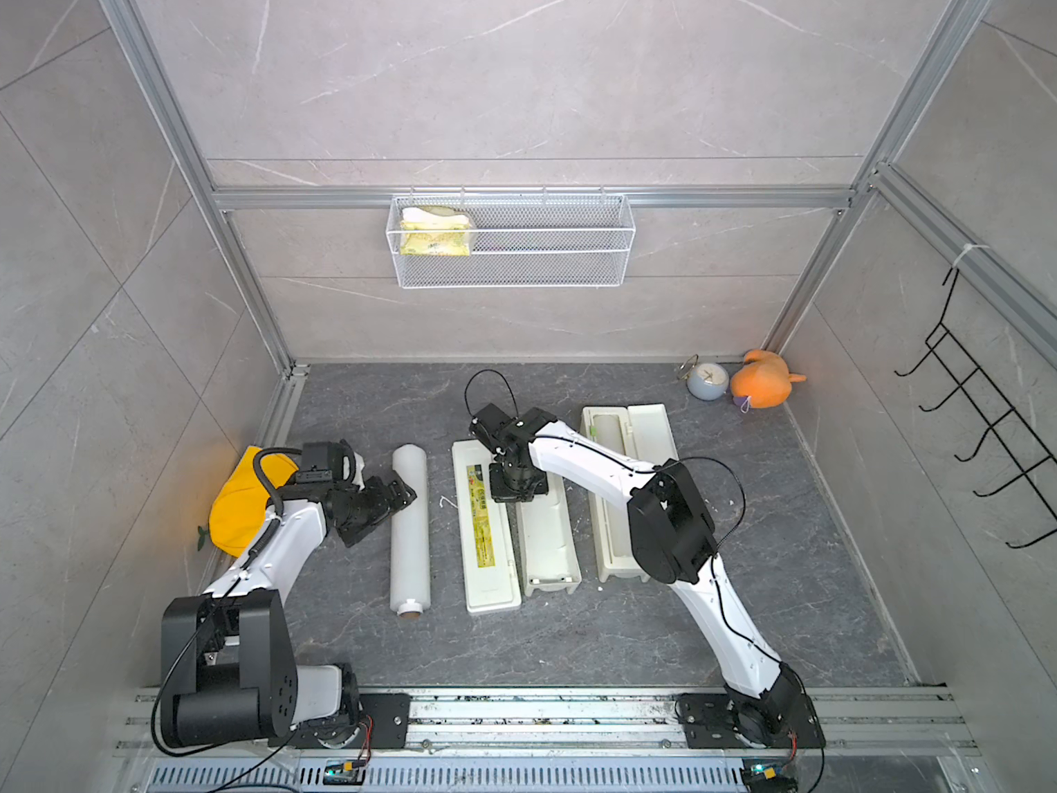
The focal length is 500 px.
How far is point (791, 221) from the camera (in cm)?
98.7
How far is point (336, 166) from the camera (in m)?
0.905
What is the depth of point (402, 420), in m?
1.118
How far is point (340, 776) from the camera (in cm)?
73.7
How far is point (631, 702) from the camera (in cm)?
78.1
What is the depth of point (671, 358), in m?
1.227
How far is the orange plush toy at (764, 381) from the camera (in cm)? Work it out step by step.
Real size ≈ 11.6 cm
Edge pixels: (742, 363), (785, 399)
Size in the image = √((785 - 742)² + (399 - 363)²) = 56 px
Depth = focal length · real size / size in the image = 500 · 11.6 / 56 = 103.6 cm
